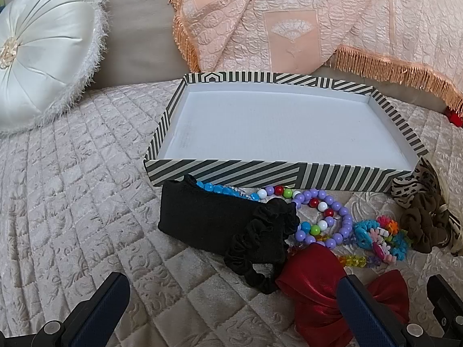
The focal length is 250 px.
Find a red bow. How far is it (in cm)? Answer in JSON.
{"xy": [311, 274], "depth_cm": 15.9}
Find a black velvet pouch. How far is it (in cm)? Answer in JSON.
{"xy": [244, 230], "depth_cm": 16.6}
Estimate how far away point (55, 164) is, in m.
0.292
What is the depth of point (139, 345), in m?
0.149
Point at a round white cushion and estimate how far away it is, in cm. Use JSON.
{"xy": [66, 42], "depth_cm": 30.2}
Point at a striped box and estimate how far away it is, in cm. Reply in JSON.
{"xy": [241, 174], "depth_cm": 23.1}
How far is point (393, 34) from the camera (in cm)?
31.5
